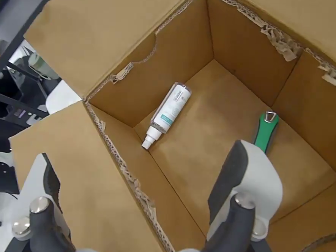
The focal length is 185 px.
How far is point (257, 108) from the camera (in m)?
0.313
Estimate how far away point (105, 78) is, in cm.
27.5
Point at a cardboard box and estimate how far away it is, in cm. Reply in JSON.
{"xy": [121, 9], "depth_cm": 24.6}
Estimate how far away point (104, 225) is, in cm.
19.9
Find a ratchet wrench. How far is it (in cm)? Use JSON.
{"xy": [265, 133], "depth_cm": 29.4}
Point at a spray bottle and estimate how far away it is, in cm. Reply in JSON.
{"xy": [171, 107], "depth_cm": 34.7}
